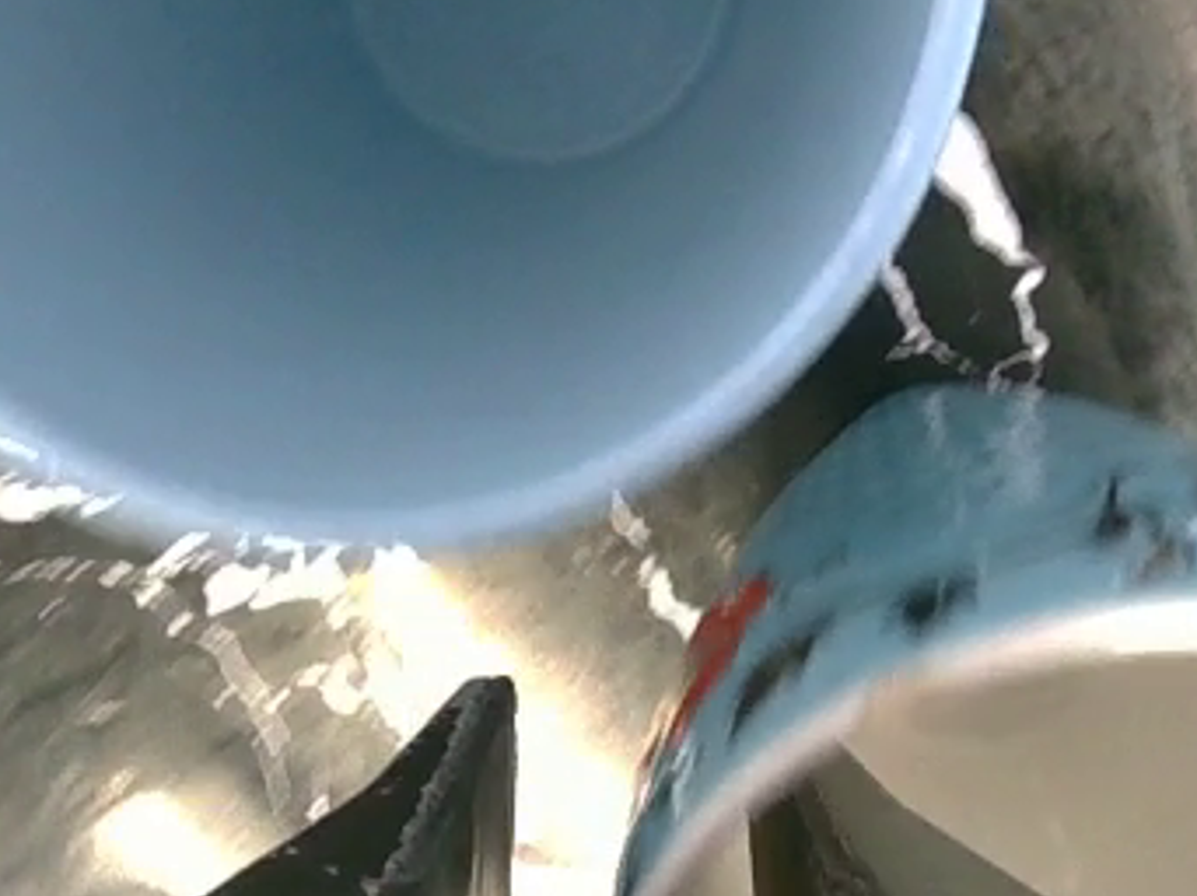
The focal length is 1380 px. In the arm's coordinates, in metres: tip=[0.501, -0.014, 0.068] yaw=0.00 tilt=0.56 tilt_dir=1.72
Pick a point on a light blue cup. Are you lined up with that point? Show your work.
Light blue cup: at (358, 113)
Spot straight below the gripper: (664, 562)
Offset right in the image ≈ -0.036 m
Offset up in the image ≈ 0.064 m
Image right, in the arm's axes = (cos(yaw), sin(yaw)) = (cos(0.00), sin(0.00)) = (1.000, 0.000)
Image up, in the arm's axes = (-sin(yaw), cos(yaw)) = (0.000, 1.000)
Move = offset right × image right + offset up × image up = -0.036 × (1.000, 0.000) + 0.064 × (0.000, 1.000) = (-0.036, 0.064) m
Target = tip + move = (0.501, -0.014) + (-0.036, 0.064) = (0.465, 0.050) m
Length of the move = √((-0.036)² + 0.064²) = 0.073 m
Lined up (within 0.02 m)? 0.073 ≥ 0.02, so no
